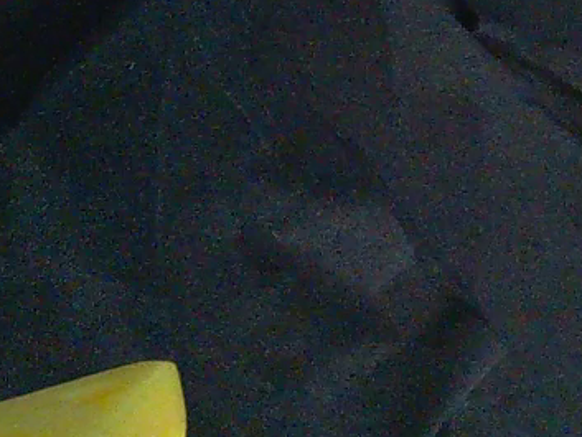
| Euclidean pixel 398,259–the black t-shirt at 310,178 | 4.8 centimeters |
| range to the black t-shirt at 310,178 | 20.3 centimeters |
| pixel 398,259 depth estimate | 22.7 centimeters |
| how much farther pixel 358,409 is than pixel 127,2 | 5.5 centimeters |
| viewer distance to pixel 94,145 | 16.5 centimeters |
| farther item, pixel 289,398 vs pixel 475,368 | pixel 475,368 |
